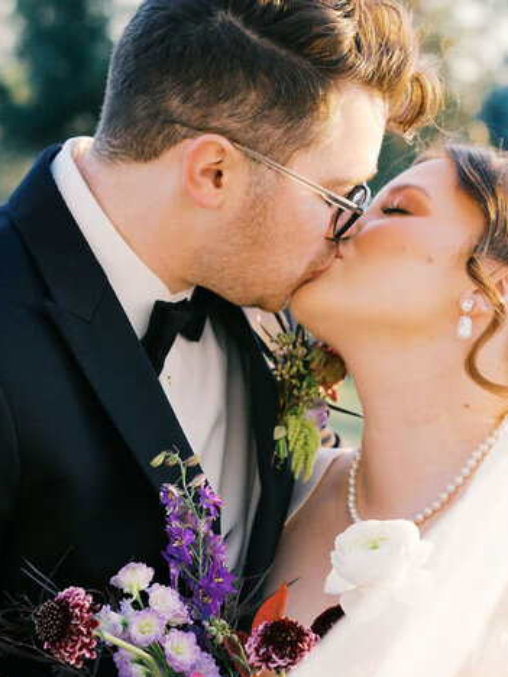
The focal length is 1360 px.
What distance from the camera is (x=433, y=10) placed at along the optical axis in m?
24.4

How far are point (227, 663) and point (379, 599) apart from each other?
1.41ft

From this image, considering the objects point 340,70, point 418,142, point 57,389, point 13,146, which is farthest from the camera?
point 13,146

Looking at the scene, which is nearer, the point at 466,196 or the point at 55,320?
the point at 55,320

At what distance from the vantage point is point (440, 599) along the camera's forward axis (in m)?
1.79

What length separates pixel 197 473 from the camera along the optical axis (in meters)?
2.52

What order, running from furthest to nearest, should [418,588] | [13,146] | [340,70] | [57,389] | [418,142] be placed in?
1. [13,146]
2. [418,142]
3. [340,70]
4. [57,389]
5. [418,588]

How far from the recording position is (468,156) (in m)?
3.02

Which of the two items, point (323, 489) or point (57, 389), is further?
point (323, 489)

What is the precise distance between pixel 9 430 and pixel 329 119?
0.97 m

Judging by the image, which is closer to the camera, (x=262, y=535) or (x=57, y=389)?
(x=57, y=389)

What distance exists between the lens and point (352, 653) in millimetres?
1749

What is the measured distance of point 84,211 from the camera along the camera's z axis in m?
2.63

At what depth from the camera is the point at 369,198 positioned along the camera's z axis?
2975 millimetres

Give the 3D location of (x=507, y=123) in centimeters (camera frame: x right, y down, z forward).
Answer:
(420, -353, 2289)

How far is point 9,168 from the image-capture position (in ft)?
99.0

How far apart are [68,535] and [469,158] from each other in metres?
1.28

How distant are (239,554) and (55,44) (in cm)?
1959

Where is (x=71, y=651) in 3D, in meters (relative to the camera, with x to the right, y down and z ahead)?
(-0.27, 0.46, 1.97)

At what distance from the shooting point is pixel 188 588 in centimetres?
222

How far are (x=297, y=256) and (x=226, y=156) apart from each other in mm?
259

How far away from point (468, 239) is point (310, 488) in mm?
732

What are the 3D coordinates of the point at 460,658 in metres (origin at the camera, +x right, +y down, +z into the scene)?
(0.27, 0.42, 1.74)
